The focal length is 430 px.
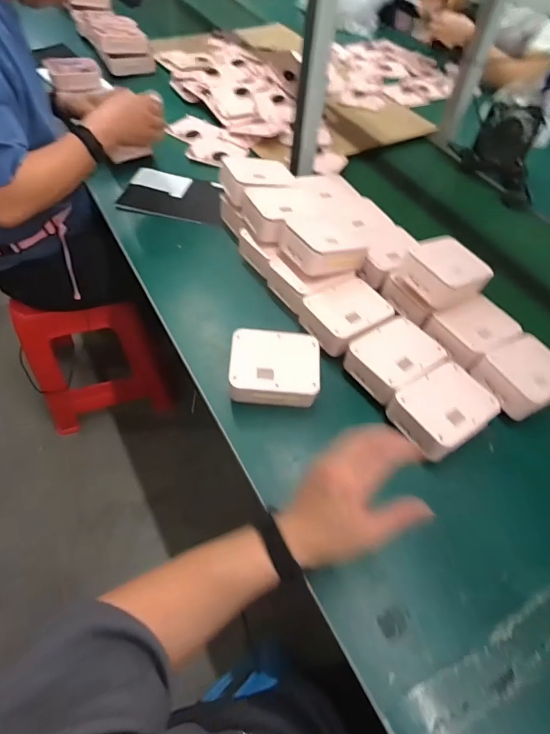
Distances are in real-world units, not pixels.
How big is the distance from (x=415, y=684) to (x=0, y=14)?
108.9 cm

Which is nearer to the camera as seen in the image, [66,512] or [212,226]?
[212,226]

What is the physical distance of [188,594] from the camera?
1.290 feet

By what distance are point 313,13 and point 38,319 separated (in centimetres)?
86.5

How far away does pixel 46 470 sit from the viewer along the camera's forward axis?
129.9 cm

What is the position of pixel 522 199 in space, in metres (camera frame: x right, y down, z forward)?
(0.555, -0.376, 0.962)

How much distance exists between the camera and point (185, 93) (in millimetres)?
1128

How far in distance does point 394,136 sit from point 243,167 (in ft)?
1.78

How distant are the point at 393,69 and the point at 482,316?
3.555 ft

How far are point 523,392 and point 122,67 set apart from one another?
1309 millimetres

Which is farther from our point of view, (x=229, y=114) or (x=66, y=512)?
(x=66, y=512)

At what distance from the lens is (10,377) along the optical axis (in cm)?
133.0

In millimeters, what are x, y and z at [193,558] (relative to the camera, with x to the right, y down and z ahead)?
(-77, 182, 409)

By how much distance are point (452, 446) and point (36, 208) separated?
2.466 feet

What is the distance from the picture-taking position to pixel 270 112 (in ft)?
3.52

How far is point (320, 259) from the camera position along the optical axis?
0.66 metres

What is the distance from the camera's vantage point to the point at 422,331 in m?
0.66

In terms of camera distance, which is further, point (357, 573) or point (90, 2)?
point (90, 2)

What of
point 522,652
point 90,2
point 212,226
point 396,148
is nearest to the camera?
point 522,652

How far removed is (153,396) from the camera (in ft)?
4.31

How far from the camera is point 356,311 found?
0.67 meters

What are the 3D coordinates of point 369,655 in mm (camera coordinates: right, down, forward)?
(101, 309, 460)

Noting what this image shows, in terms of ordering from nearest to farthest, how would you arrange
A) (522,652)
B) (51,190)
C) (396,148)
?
(522,652) < (51,190) < (396,148)
